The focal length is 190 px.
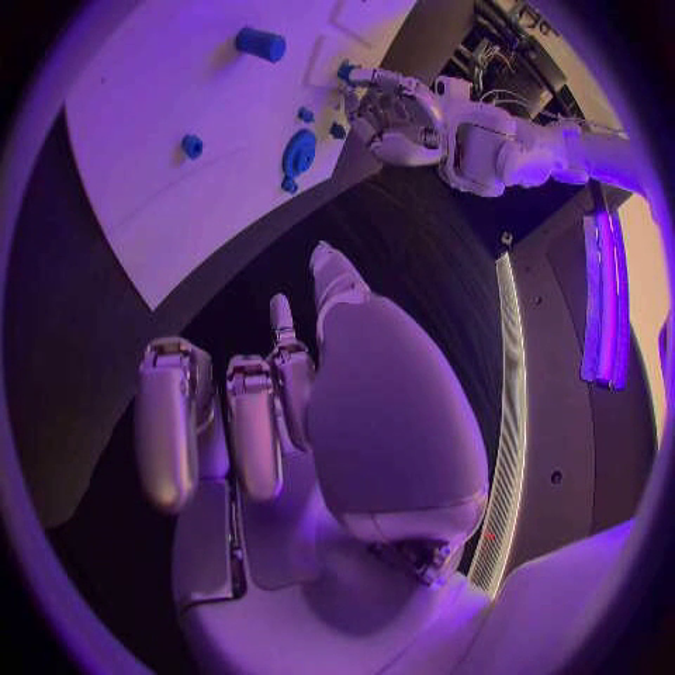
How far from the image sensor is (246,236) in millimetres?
277

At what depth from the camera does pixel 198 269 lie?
0.715ft

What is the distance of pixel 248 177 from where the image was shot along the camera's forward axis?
0.180m

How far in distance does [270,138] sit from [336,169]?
261 millimetres

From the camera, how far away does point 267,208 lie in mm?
260

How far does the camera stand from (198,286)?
9.39 inches

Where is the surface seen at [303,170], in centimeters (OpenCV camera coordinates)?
(-4.1, -19.5, 23.6)

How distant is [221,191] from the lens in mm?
158

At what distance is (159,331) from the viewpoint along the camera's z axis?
199 mm

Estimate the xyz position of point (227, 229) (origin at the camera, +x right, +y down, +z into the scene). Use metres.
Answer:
(-0.135, -0.112, 0.211)

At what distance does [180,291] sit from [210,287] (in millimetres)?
62

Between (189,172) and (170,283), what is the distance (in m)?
0.110

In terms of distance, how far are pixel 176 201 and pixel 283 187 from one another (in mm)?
169

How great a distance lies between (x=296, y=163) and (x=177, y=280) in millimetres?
196

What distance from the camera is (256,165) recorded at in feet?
0.579

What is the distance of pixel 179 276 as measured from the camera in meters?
0.177

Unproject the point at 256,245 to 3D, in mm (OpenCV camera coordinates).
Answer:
(-136, -135, 318)

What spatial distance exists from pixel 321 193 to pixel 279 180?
19.6 centimetres
